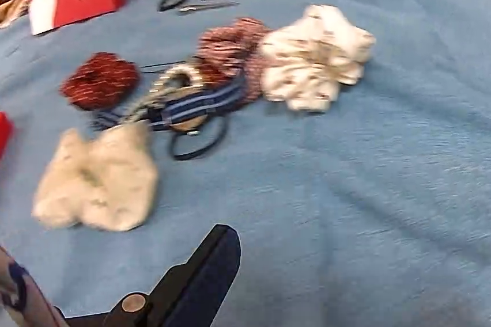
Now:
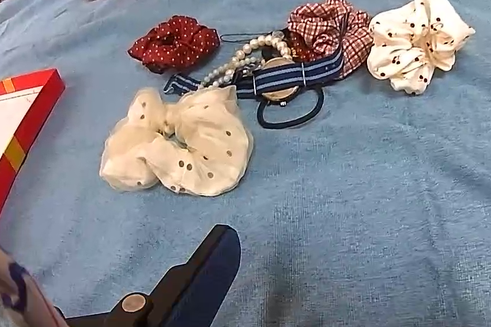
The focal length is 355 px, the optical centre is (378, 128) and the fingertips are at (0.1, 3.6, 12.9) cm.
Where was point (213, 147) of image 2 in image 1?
[123, 184]
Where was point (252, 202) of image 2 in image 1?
[158, 235]
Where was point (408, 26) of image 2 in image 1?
[299, 43]
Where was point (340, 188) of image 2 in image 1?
[234, 218]
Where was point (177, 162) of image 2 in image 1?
[93, 200]
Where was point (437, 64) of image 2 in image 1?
[339, 79]
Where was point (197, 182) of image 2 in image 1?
[111, 218]
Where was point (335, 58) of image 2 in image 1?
[239, 82]
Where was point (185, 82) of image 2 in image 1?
[108, 118]
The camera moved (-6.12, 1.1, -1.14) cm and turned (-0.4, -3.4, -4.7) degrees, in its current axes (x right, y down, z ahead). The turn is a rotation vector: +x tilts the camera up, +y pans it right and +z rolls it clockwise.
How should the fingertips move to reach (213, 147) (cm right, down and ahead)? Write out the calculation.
In image 1: (123, 184)
Lens distortion: too large to triangulate
Estimated depth ≈ 22.7 cm
Right of the camera ≈ -11.4 cm
Down from the camera ≈ 1.3 cm
Offset = (right, down, depth) - fingertips = (-11.4, 1.3, 22.7) - (0.1, 3.6, 12.9) = (-11.5, -2.3, 9.8) cm
Between the fingers? no
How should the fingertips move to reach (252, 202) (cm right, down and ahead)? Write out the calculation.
In image 1: (158, 235)
Lens distortion: too large to triangulate
Estimated depth ≈ 22.5 cm
Right of the camera ≈ -8.5 cm
Down from the camera ≈ 5.0 cm
Offset = (right, down, depth) - fingertips = (-8.5, 5.0, 22.5) - (0.1, 3.6, 12.9) = (-8.6, 1.4, 9.6) cm
Between the fingers? no
